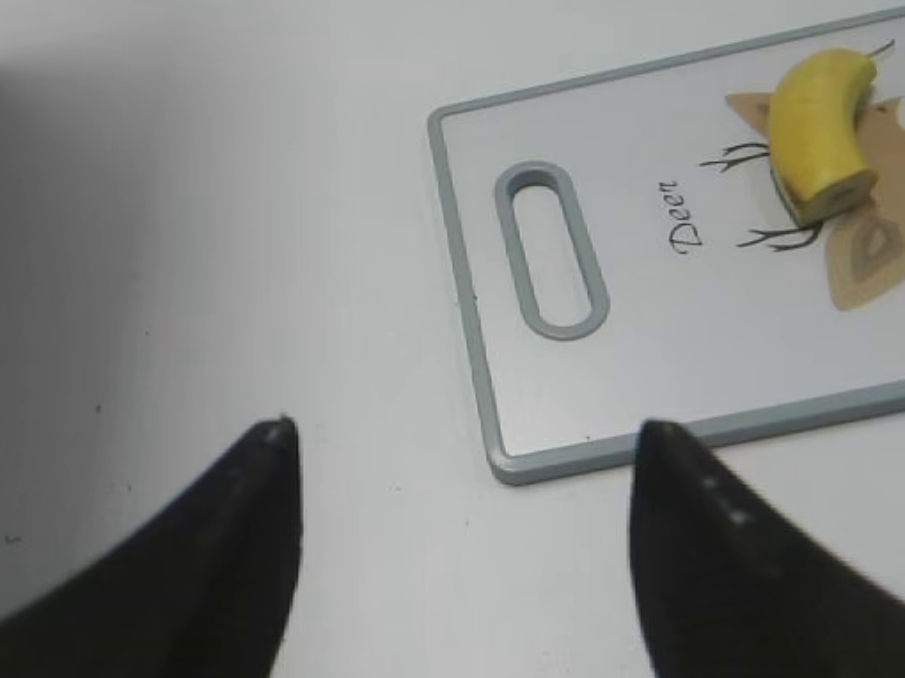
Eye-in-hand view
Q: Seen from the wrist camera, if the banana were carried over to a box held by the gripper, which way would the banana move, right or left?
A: Left.
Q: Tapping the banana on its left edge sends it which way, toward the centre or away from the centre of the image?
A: Away from the centre.
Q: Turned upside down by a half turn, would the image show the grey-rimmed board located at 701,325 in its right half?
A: No.
